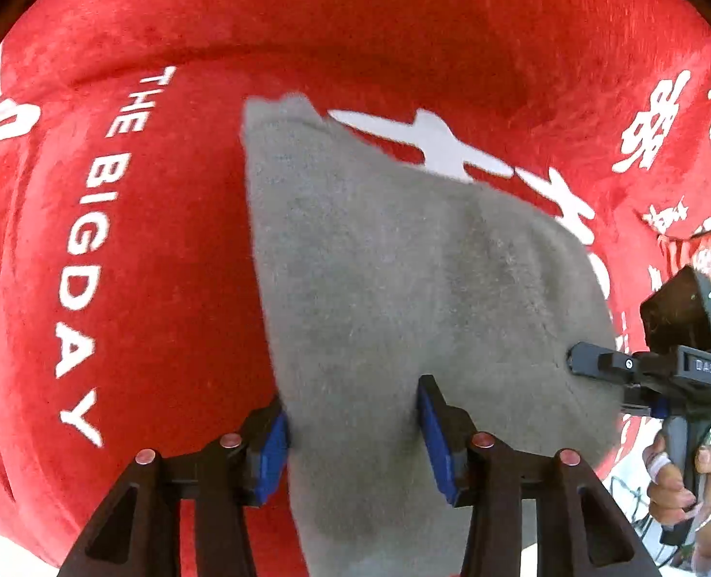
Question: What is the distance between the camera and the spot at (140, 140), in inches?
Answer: 6.0

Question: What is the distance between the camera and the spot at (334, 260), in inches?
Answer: 5.2

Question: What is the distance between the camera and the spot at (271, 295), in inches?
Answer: 4.9

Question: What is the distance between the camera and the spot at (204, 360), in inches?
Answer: 5.4

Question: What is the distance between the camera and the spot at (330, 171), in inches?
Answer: 5.8

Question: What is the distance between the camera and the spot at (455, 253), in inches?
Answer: 6.2

